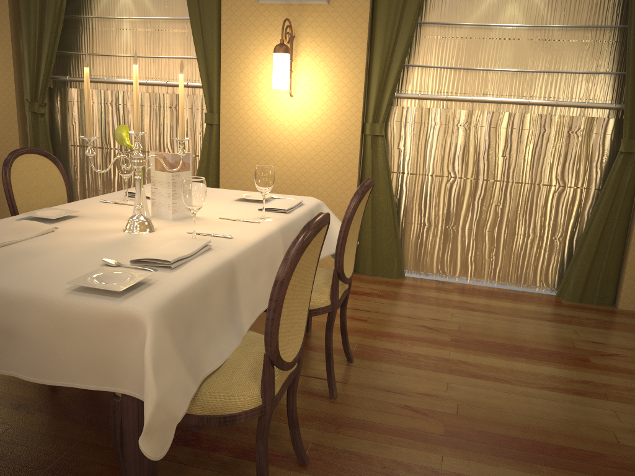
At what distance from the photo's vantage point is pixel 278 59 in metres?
3.62

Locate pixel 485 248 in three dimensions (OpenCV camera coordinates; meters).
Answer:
(1.24, 0.08, 4.04)

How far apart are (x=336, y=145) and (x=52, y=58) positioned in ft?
8.11

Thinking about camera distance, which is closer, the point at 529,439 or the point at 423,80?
the point at 529,439

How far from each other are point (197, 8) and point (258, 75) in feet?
2.23

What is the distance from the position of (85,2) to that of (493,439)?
14.4 ft

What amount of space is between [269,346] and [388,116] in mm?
2879

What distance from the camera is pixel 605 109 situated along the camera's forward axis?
3.69m

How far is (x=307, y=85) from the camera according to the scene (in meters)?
3.93

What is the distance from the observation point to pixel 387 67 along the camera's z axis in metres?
3.79

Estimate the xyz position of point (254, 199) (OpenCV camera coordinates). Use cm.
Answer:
(-31, -19, 271)

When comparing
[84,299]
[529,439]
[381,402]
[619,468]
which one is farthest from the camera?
[381,402]

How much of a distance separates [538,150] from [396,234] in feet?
3.74

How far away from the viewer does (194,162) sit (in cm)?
449

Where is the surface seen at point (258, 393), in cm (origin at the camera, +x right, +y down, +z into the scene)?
(-17, 44, 156)

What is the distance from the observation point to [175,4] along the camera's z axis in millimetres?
4287

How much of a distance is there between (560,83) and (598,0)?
0.55 metres

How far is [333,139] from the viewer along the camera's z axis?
13.0 ft

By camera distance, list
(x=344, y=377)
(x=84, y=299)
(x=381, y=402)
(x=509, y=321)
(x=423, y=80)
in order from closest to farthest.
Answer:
1. (x=84, y=299)
2. (x=381, y=402)
3. (x=344, y=377)
4. (x=509, y=321)
5. (x=423, y=80)

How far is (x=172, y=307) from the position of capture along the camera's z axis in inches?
56.3

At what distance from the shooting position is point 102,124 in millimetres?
4630

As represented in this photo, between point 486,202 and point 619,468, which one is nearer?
point 619,468

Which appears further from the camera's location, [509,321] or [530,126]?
[530,126]
